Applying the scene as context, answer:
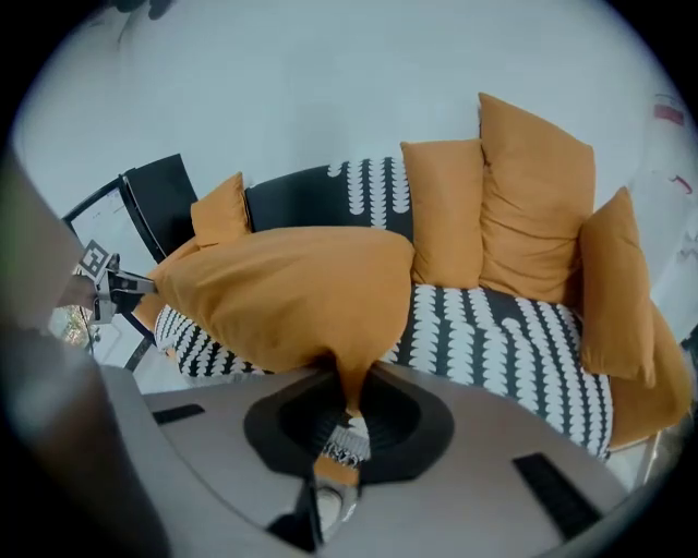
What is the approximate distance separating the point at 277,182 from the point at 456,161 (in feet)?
1.839

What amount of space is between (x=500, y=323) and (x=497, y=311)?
0.117 ft

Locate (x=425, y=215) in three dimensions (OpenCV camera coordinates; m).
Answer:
(0.169, -0.145, 0.333)

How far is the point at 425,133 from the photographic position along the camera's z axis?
0.342 metres

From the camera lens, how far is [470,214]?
0.975 feet

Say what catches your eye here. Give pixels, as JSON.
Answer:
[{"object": "cushion", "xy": [288, 289]}]

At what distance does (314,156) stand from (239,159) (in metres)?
0.372

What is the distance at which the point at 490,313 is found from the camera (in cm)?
28.1

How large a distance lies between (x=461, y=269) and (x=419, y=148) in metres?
0.295

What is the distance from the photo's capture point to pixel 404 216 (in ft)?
1.421

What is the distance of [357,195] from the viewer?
0.452 m

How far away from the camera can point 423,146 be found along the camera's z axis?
0.297m

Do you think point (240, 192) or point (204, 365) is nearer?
point (204, 365)

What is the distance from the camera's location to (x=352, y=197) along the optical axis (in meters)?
0.459

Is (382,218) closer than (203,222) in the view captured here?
Yes

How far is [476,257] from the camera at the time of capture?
12.66 inches

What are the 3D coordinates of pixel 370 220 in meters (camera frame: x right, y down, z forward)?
(0.061, -0.177, 0.472)

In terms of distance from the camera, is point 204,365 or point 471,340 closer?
point 471,340
